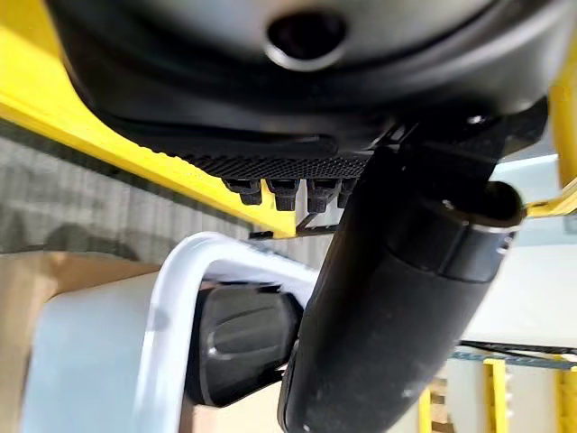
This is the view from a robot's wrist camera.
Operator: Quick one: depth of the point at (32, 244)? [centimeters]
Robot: Maybe 49.3 cm.
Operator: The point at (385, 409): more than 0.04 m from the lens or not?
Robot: Yes
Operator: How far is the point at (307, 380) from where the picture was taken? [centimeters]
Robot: I'd estimate 8.9 cm.
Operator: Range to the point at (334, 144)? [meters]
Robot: Its depth is about 0.063 m.
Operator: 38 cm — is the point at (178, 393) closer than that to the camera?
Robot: Yes
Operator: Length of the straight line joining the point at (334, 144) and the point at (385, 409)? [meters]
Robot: My estimate is 0.079 m.
